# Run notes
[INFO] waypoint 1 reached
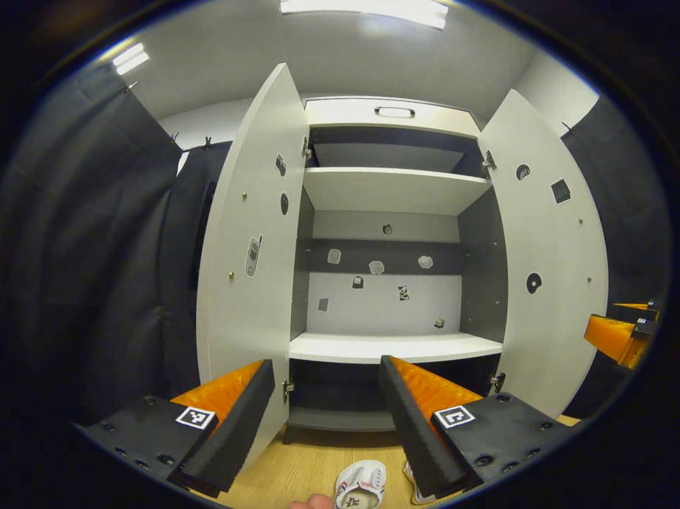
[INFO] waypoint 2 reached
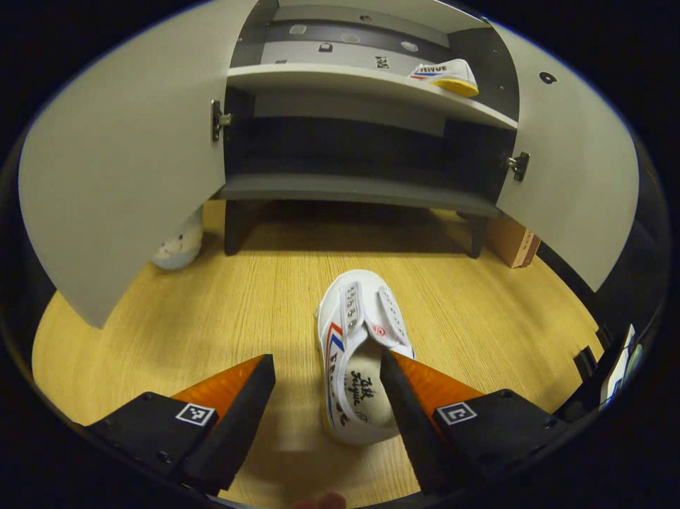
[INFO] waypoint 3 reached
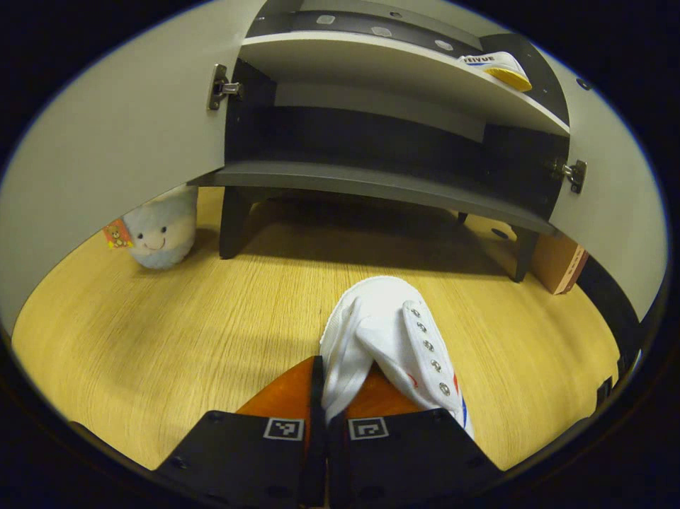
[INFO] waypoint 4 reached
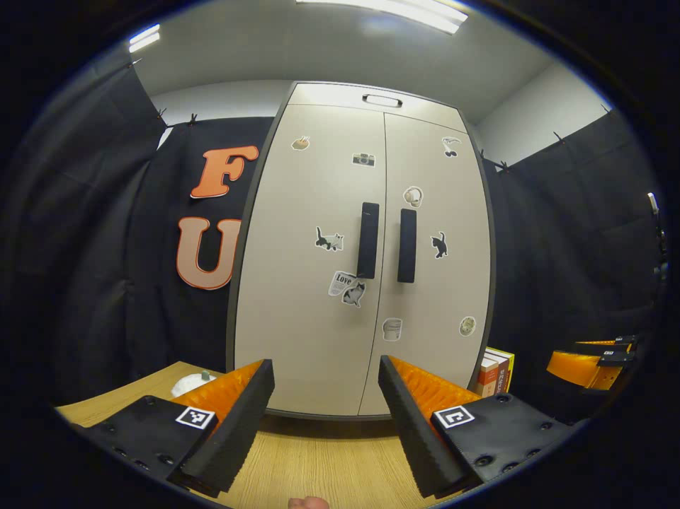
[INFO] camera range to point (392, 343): 404 millimetres
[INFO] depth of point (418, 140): 483 millimetres
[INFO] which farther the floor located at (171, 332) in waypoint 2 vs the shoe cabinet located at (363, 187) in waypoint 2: the shoe cabinet
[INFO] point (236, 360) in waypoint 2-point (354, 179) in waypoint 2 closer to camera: point (236, 360) in waypoint 2
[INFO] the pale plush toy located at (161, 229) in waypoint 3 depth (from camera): 202 millimetres
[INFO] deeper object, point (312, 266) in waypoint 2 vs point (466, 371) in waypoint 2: point (312, 266) in waypoint 2
